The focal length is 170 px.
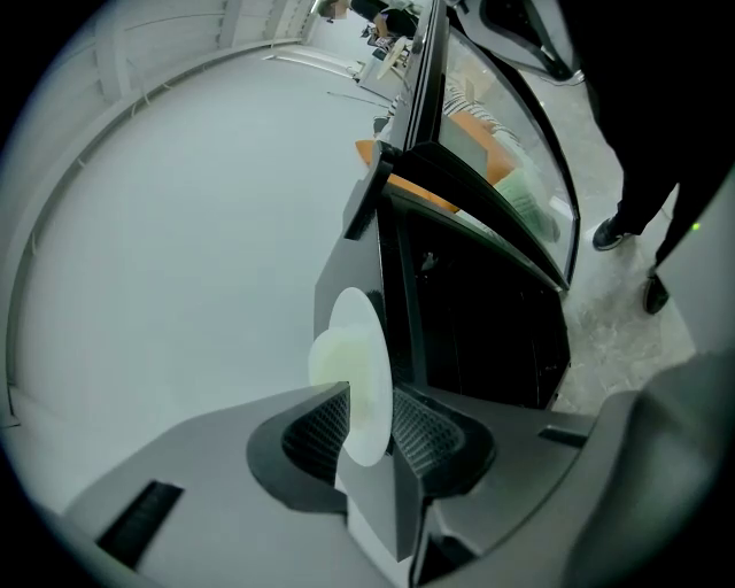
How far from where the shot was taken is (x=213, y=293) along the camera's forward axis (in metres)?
0.47

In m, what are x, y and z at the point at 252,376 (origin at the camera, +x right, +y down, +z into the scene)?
(-0.375, 0.260, 0.459)

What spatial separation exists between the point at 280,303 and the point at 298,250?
0.23 meters

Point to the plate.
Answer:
[362,368]

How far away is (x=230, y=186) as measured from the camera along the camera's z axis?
1.888ft

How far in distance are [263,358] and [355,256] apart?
0.52 m

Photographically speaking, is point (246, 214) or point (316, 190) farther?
point (316, 190)

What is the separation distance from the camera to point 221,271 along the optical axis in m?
0.50

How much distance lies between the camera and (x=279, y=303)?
1.859ft

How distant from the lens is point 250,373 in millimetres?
459

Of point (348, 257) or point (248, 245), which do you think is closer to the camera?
point (348, 257)

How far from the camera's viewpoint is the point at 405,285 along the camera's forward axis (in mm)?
134

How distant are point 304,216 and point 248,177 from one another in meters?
0.36

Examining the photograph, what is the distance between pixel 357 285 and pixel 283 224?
0.66 metres

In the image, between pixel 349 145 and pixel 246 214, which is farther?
pixel 349 145

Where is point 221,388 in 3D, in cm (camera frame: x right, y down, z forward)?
(-46.5, 29.4, 40.0)

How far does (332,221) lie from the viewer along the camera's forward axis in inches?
30.40

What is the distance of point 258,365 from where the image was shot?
0.48m
